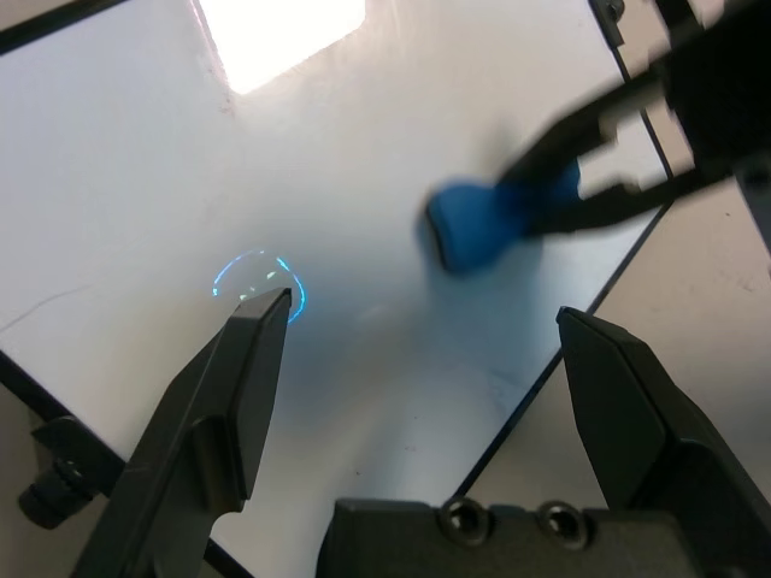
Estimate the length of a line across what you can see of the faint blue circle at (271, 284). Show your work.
True size: about 3.1 cm
Opposite edges: (223, 267), (307, 297)
Size in pixels = sqrt((307 - 223)^2 + (297 - 267)^2) = 89 px
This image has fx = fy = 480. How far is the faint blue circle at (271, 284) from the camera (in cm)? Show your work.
Distance = focal length * true size / size in pixels = 480 * 3.1 / 89 = 16.7 cm
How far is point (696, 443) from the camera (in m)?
0.076
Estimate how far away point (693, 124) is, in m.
0.144
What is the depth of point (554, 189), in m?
0.199
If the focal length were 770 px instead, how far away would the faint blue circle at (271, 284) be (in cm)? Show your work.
Distance = focal length * true size / size in pixels = 770 * 3.1 / 89 = 26.8 cm
